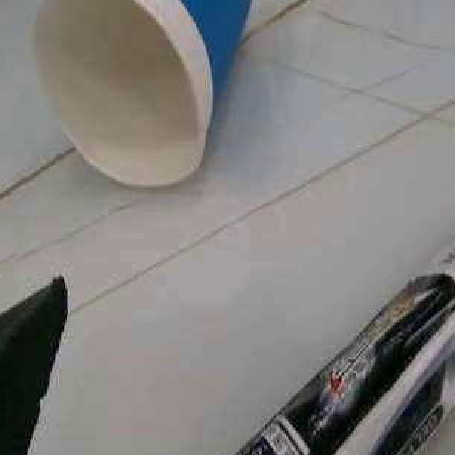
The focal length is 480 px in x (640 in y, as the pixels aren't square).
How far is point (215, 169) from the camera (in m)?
0.258
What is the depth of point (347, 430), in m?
0.136
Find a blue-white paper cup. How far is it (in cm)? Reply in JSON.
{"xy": [135, 37], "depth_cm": 23.8}
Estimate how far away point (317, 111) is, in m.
0.259
